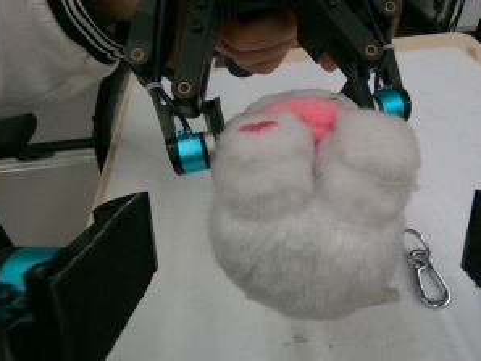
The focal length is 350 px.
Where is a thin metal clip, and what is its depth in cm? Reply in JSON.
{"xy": [420, 258], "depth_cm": 27.8}
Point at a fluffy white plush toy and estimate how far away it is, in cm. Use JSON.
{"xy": [317, 161], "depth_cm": 6.6}
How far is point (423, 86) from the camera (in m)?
0.474
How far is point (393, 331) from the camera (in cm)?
24.3
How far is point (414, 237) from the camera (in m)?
0.299
